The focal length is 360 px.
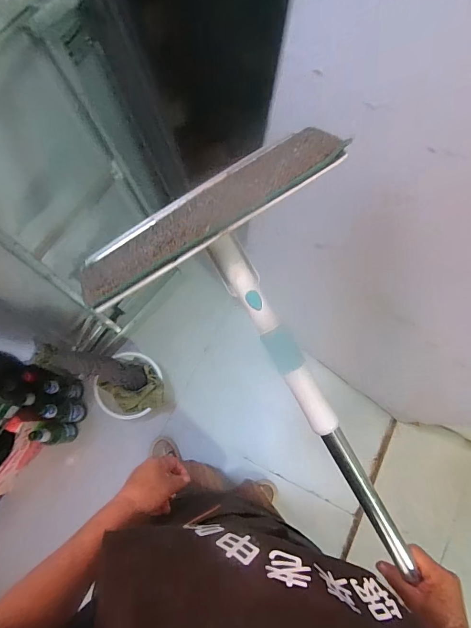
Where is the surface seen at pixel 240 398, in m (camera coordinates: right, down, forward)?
(0.017, 0.329, 1.362)

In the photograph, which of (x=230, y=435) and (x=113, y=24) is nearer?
(x=113, y=24)

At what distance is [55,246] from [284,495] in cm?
109.6

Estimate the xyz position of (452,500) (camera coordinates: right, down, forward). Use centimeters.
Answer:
(76.3, 66.4, 123.6)

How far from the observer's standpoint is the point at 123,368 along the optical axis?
1232 mm

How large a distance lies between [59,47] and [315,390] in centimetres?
83.6

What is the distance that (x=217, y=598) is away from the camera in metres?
0.204

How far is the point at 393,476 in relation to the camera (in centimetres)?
126.4

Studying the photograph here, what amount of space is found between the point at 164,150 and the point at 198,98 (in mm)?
186

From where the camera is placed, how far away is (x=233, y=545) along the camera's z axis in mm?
253

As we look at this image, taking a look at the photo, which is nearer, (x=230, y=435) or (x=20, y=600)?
(x=20, y=600)

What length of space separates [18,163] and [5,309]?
15.87 inches

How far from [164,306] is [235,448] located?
59.9 cm

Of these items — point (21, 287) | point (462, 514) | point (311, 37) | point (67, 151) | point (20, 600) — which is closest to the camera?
point (20, 600)

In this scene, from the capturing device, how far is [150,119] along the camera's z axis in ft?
3.766

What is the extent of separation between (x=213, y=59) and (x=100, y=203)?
504mm

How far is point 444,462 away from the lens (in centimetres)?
126.7

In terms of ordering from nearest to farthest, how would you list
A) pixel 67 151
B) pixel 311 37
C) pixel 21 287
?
1. pixel 311 37
2. pixel 67 151
3. pixel 21 287

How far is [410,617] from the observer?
250 mm

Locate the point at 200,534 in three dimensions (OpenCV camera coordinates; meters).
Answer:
(-0.027, 0.169, 0.264)

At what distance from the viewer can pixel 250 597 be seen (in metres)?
0.209

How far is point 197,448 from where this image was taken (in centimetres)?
134.0

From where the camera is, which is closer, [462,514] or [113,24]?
[113,24]
